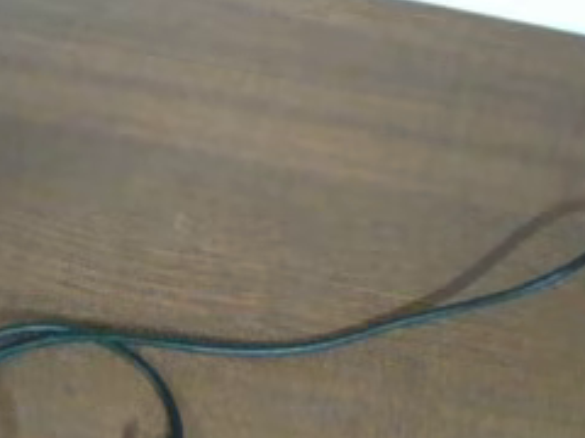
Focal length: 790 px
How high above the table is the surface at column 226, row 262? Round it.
around 0 cm
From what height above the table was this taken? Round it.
around 40 cm
